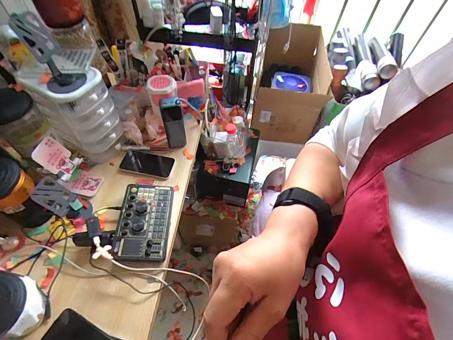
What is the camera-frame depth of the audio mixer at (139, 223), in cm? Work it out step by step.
Edges: (147, 184), (138, 260)
True span across the line of sight ≈ 18.2 cm
Span in pixels = √((147 − 138)² + (260 − 184)²) = 77 px
Focal length ≈ 260 px
Distance from the camera = focal length × true span / span in pixels = 260 × 18.2 / 77 = 61.5 cm
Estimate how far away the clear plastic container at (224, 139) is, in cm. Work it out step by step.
Edges: (200, 137), (247, 137)
True span across the line of sight ≈ 16.4 cm
Span in pixels = 247 − 200 = 47 px
Distance from the camera = focal length × true span / span in pixels = 260 × 16.4 / 47 = 90.7 cm
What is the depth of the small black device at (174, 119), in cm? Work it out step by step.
Edges: (169, 97), (178, 148)
True span across the line of sight ≈ 14.1 cm
Span in pixels = √((178 − 169)² + (148 − 97)²) = 52 px
Distance from the camera = focal length × true span / span in pixels = 260 × 14.1 / 52 = 70.5 cm
